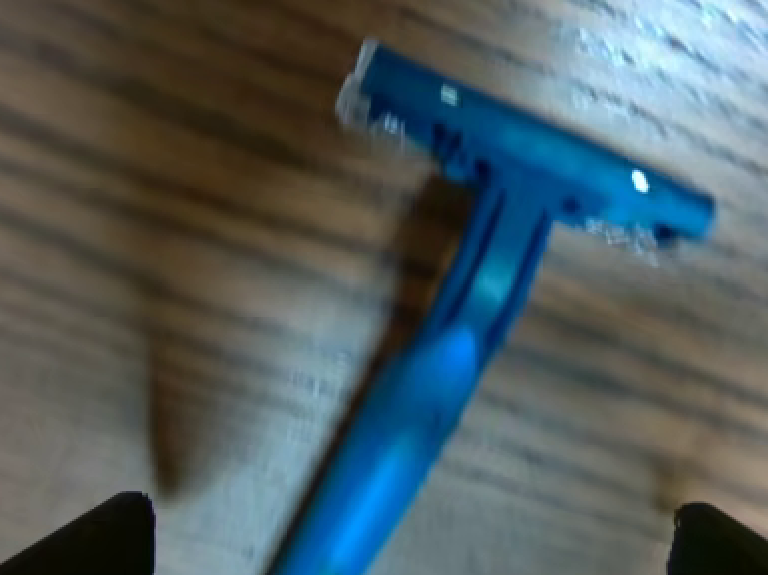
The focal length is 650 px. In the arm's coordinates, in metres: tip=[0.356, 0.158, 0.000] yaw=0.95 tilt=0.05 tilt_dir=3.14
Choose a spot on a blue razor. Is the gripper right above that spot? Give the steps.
Blue razor: pixel (546, 179)
Where the gripper would land: (412, 496)
Gap right in the image ≈ 0.014 m
Gap up in the image ≈ 0.053 m
Image right, in the arm's axes = (cos(yaw), sin(yaw)) = (cos(0.95), sin(0.95)) = (0.582, 0.813)
Image up, in the arm's axes = (-sin(yaw), cos(yaw)) = (-0.813, 0.582)
Move = gap right × image right + gap up × image up = 0.014 × (0.582, 0.813) + 0.053 × (-0.813, 0.582) = (-0.035, 0.042) m
Goal = tip + move = (0.356, 0.158) + (-0.035, 0.042) = (0.321, 0.200) m
Length of the move = √((-0.035)² + 0.042²) = 0.055 m
Lined up (within 0.02 m)? 0.055 ≥ 0.02, so no
